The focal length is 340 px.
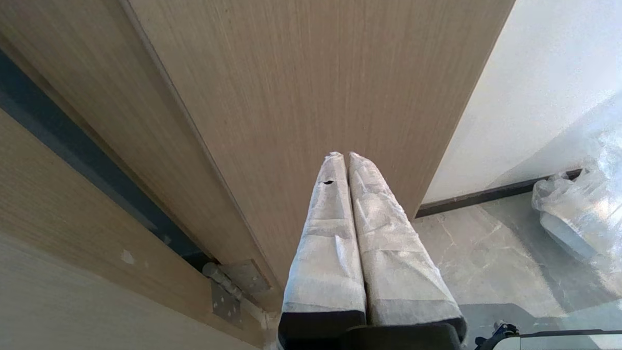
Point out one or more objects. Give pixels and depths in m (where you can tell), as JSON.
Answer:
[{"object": "trash bag", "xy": [597, 208]}, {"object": "hinge", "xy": [227, 296], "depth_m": 0.509}]

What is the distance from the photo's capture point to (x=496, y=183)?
30.76 inches

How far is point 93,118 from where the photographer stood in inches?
8.23

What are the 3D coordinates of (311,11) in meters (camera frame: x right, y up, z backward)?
(0.000, 0.074, -0.156)

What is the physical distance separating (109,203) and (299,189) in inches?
5.61

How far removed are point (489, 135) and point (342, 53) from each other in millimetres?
505

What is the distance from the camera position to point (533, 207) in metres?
0.797

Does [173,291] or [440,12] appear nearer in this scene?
[440,12]

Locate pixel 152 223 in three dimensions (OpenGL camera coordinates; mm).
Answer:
(-145, -45, -313)

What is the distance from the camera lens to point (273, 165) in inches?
9.82

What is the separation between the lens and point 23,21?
0.514ft

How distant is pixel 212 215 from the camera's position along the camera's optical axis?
333mm

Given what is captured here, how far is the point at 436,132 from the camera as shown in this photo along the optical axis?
0.251 m

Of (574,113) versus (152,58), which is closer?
(152,58)

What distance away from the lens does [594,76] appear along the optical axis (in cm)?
51.4

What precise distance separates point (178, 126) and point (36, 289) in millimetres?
132

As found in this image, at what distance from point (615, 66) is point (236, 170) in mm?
594

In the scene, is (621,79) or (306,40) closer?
(306,40)
